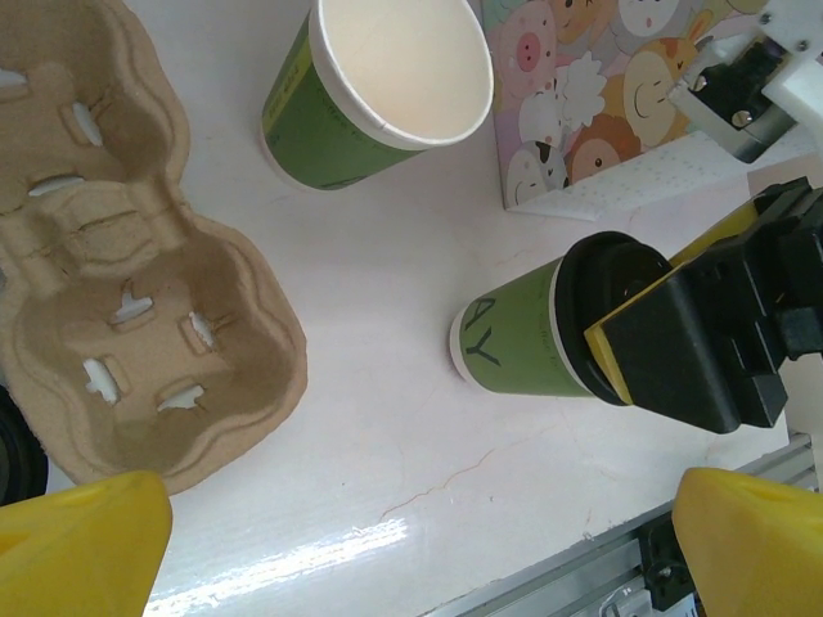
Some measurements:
Between the brown pulp cup carrier and the paper cup at column 383, row 82, which sits closer to the robot's fingertips?
a: the paper cup
b: the brown pulp cup carrier
b
Is the green cup at column 516, row 341 to the left or right of the gripper in the image?
a: left
b: right
b
If the gripper travels 2 inches the way it's pointing, do its fingertips pass the point level with the black lid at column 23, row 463?
a: Yes
b: No
b
gripper too close to the black lid. which way should it move sideways, left or right?
a: left
b: right
b
When the paper cup at column 383, row 82 is moved to the black lid, is the motion up or down in the image?
a: up
b: down
b
Toward the green cup at column 516, row 341 in the image: is the paper cup at column 383, row 82 moved up or down?
a: down
b: up
a
